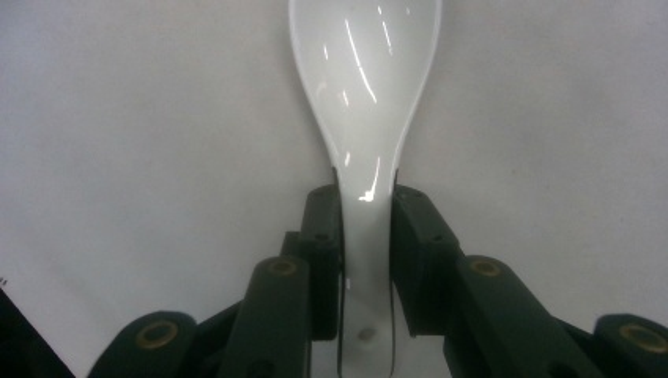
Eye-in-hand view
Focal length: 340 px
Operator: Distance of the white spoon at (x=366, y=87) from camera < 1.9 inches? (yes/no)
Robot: No
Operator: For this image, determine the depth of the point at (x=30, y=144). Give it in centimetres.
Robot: It's roughly 11.4 centimetres from the lens.
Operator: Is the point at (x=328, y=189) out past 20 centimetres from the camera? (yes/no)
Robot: No
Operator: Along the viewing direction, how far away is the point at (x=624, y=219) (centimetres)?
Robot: Depth: 10.9 centimetres.
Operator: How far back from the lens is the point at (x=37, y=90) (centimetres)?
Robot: Roughly 11.4 centimetres from the viewpoint.
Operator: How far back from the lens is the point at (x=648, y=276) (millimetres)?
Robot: 109 millimetres from the camera.
